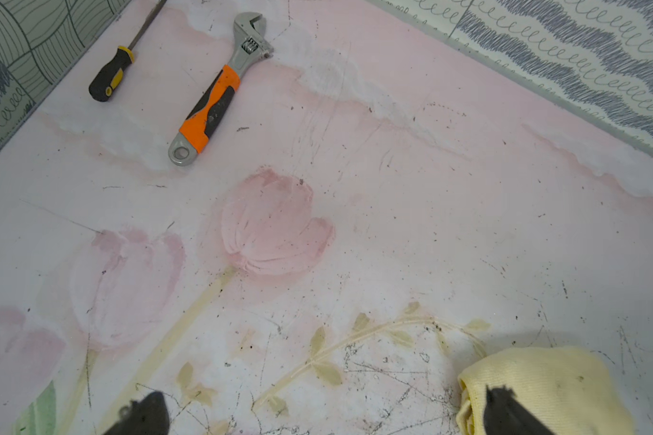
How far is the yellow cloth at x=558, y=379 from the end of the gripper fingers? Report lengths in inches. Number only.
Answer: 11.5
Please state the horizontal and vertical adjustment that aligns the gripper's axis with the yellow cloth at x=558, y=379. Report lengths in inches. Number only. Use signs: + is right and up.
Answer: 8.1, -6.1
